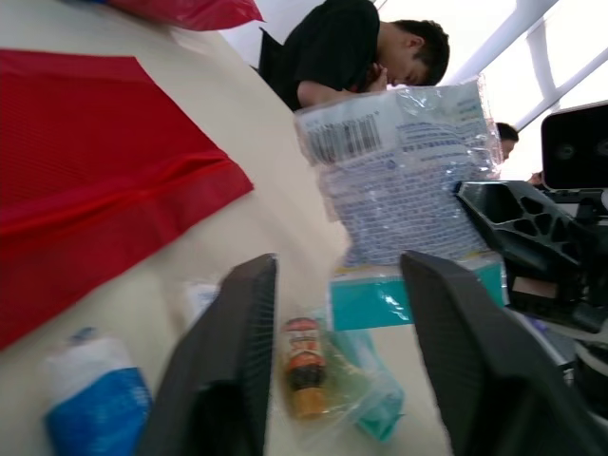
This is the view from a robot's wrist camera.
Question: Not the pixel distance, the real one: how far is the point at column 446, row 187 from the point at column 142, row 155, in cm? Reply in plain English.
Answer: 21.2 cm

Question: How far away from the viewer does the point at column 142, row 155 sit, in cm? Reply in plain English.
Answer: About 26.1 cm.

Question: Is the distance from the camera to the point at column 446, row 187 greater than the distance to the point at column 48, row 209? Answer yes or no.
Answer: No.

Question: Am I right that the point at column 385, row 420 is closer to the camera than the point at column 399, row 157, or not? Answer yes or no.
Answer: No.

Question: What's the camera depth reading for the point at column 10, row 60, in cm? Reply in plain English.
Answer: I'd estimate 23.3 cm.

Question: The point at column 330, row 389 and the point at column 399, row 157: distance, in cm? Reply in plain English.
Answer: Just about 17.6 cm.

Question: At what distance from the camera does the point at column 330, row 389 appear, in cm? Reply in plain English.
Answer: I'd say 24.8 cm.

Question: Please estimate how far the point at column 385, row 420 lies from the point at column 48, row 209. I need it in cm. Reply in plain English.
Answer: It's about 23.8 cm.

